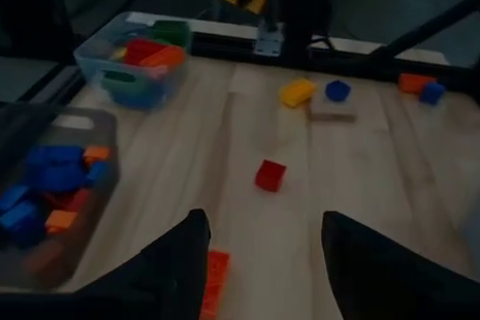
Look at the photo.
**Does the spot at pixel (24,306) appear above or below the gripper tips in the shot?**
below

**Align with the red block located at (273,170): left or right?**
right

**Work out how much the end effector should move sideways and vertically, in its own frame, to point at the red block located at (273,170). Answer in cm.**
right: 3.2, then down: 9.2

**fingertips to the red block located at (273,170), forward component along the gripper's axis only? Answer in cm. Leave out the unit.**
30.7

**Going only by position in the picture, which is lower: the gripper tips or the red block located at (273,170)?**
the gripper tips

